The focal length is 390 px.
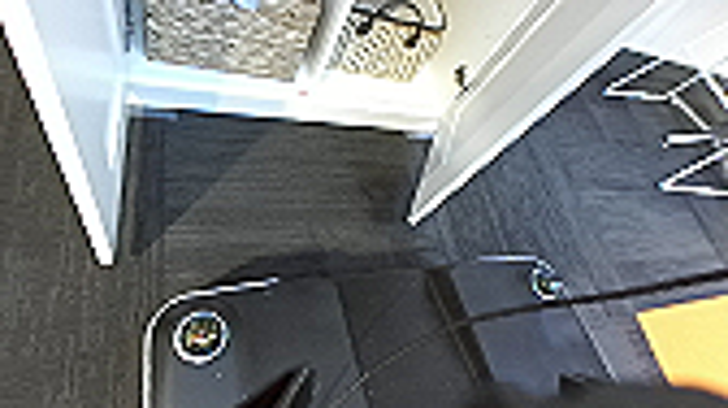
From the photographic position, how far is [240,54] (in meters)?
0.816

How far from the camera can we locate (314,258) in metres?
0.838

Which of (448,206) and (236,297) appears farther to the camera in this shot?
(448,206)

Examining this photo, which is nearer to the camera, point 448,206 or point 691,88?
point 448,206

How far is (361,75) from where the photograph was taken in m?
1.032

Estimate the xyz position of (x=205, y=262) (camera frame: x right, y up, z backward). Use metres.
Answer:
(-0.293, -0.092, -0.744)

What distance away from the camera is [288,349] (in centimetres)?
45.7

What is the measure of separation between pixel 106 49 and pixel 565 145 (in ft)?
4.663

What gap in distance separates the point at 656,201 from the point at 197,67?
5.490 ft

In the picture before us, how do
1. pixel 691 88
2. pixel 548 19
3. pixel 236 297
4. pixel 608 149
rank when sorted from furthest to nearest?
1. pixel 691 88
2. pixel 608 149
3. pixel 548 19
4. pixel 236 297

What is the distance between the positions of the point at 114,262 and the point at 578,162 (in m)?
1.451

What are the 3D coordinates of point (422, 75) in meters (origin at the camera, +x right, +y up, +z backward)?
(0.184, 0.401, -1.128)

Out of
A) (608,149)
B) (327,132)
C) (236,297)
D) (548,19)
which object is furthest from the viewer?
(608,149)

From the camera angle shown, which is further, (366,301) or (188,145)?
(188,145)

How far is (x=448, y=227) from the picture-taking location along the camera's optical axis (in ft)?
3.394

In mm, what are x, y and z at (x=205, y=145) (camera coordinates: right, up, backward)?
(-337, 151, -855)

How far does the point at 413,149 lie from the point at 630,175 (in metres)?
0.998

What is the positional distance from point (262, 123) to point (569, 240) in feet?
3.162

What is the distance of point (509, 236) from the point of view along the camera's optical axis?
1105 mm

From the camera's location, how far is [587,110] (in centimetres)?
160.5

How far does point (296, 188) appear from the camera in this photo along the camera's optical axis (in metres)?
0.898

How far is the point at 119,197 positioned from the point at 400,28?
71.1 centimetres

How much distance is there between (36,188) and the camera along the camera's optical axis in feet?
2.229
